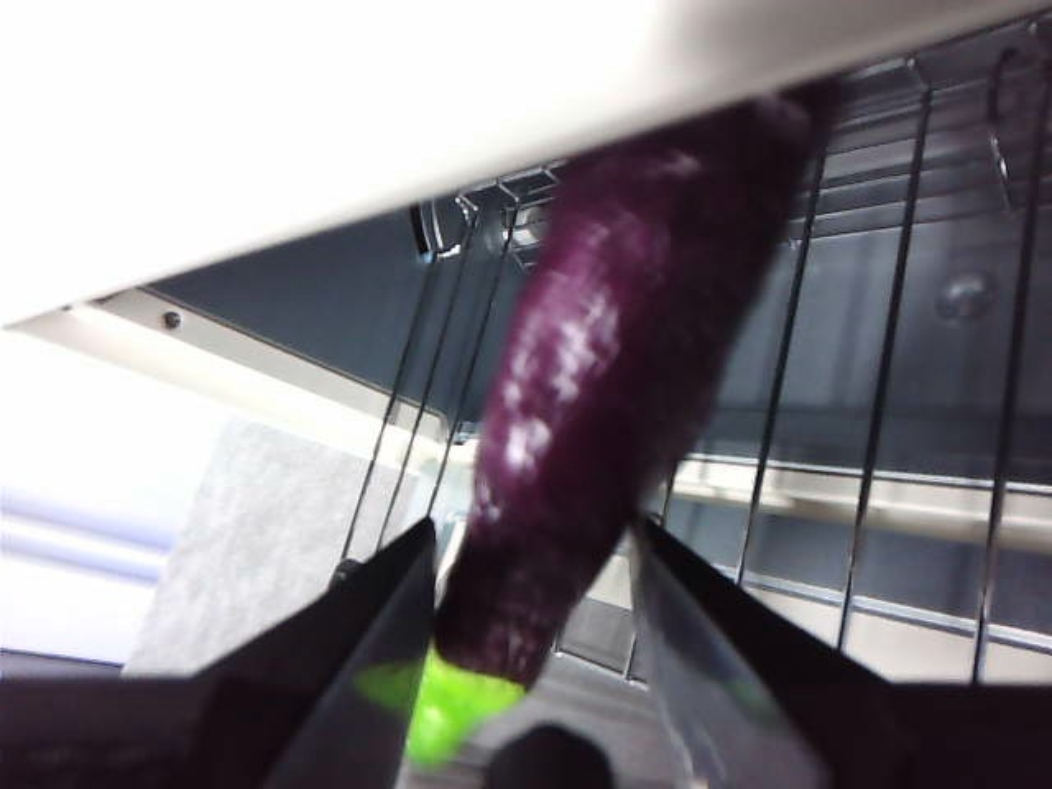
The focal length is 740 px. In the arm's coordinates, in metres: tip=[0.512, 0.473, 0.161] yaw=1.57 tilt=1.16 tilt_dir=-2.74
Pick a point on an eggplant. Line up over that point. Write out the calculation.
Eggplant: at (666, 221)
Where the gripper would land: (829, 682)
Offset right in the image ≈ 0.054 m (measured parallel to the ground, though from here the point appears left of the landing spot)
Offset up in the image ≈ 0.010 m
Image right, in the arm's axes = (cos(yaw), sin(yaw)) = (cos(1.57), sin(1.57)) = (0.001, 1.000)
Image up, in the arm's axes = (-sin(yaw), cos(yaw)) = (-1.000, 0.001)
Move = offset right · image right + offset up · image up = 0.054 · (0.001, 1.000) + 0.010 · (-1.000, 0.001) = (-0.010, 0.054) m
Target = tip + move = (0.512, 0.473) + (-0.010, 0.054) = (0.502, 0.527) m
Distance to move = √((-0.010)² + 0.054²) = 0.055 m
Lined up before the move (within 0.02 m)? 0.055 ≥ 0.02, so no
